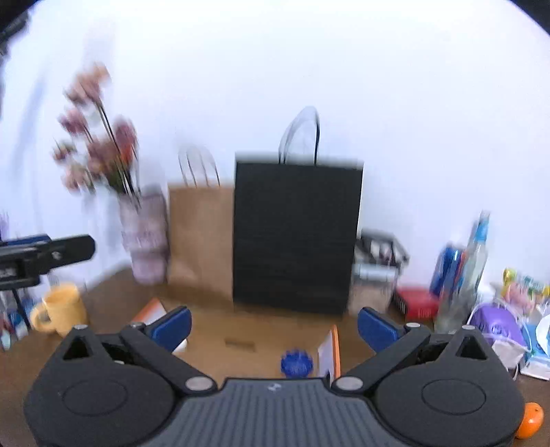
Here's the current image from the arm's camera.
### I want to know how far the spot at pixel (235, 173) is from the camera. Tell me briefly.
The range from the camera to the spot at pixel (235, 173) is 50.0 centimetres.

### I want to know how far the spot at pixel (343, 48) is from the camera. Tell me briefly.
The range from the camera to the spot at pixel (343, 48) is 44.1 centimetres.

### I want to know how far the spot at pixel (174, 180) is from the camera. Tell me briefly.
The range from the camera to the spot at pixel (174, 180) is 64.1 centimetres.

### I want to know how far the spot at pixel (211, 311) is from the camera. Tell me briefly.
The range from the camera to the spot at pixel (211, 311) is 54.6 centimetres.

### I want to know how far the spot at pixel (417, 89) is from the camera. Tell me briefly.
The range from the camera to the spot at pixel (417, 89) is 43.8 centimetres.

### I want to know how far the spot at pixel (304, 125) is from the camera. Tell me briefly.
The range from the camera to the spot at pixel (304, 125) is 52.9 centimetres.

